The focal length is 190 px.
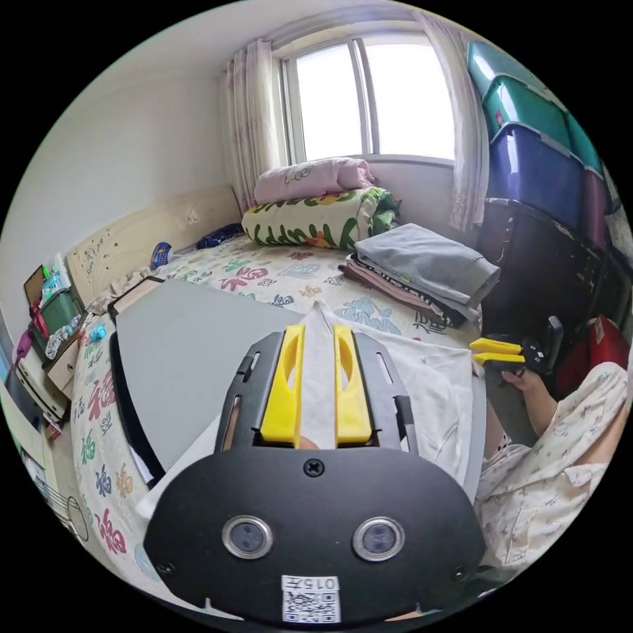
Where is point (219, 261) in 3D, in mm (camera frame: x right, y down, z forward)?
(-974, -595, 1604)

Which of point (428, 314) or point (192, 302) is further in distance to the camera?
point (192, 302)

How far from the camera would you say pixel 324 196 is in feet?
4.382

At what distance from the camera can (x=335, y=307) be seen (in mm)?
789

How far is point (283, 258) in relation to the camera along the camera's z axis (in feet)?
4.559

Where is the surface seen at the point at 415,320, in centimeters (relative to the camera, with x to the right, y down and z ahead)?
(39.1, -0.9, 69.1)

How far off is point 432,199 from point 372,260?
1362 millimetres

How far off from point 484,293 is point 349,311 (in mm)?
610

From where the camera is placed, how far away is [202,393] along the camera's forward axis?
0.486m

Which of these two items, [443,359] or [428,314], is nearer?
[443,359]

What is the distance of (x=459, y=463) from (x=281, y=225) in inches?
73.16

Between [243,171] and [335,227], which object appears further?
[243,171]

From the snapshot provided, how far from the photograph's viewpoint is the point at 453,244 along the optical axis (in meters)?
0.713

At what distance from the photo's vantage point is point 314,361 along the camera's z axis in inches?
21.69

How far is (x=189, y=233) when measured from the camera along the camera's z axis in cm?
233.3

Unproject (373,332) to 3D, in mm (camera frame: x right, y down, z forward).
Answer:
(190, 35, 629)

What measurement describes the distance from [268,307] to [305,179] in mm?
1297

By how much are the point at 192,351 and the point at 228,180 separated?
3.479 m

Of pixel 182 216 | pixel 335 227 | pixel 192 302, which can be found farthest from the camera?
pixel 182 216

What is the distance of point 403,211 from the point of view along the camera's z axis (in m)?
1.636

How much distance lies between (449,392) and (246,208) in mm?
3465

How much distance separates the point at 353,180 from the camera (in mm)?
1208

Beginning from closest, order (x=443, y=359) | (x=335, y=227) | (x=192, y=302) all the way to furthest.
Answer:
(x=443, y=359) < (x=192, y=302) < (x=335, y=227)
